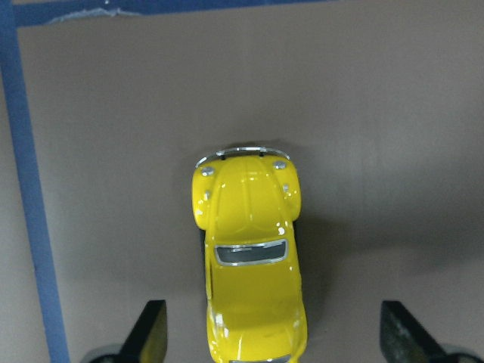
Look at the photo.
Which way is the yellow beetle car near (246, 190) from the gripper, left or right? Left.
